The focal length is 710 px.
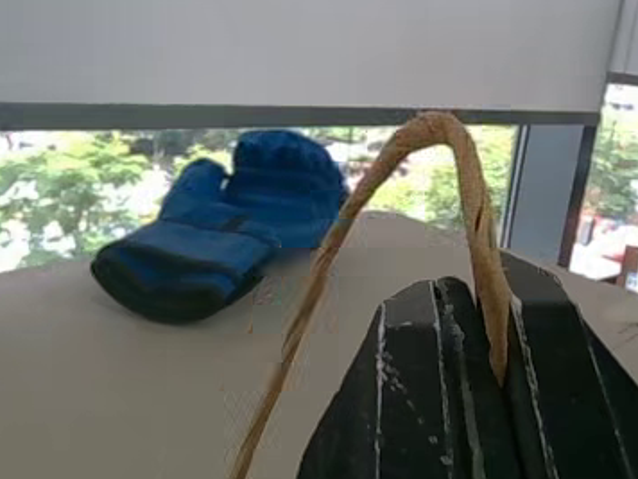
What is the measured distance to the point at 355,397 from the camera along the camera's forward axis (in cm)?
6.7

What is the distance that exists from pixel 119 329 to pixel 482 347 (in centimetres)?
46.9

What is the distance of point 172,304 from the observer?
535mm

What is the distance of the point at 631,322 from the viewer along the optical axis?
59.7 centimetres

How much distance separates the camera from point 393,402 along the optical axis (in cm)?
6.4

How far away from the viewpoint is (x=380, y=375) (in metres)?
0.067

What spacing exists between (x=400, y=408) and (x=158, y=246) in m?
0.499

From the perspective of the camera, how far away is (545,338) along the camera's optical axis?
0.224 feet

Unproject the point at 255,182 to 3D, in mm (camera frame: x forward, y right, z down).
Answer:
(723, -62, -57)

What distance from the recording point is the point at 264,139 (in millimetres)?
702

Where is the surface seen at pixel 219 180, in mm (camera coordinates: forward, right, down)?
(712, -96, -58)

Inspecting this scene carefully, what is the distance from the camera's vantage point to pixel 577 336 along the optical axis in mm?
69

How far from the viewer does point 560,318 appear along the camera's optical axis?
71 mm

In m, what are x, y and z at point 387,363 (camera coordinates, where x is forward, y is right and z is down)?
(0.069, 0.007, 0.012)
